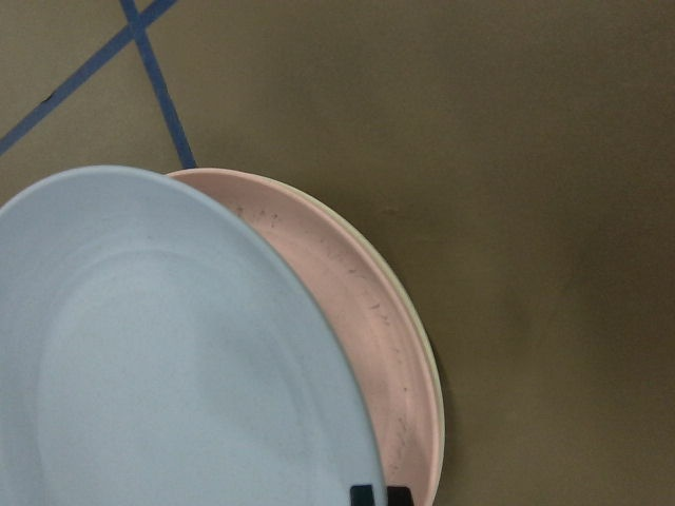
proximity winner the point at (x=538, y=65) vs the point at (x=333, y=173) ... the point at (x=538, y=65)
measured depth of the point at (x=92, y=89) ... 0.313 m
range the point at (x=521, y=313) to the point at (x=368, y=287) ... 0.067 m
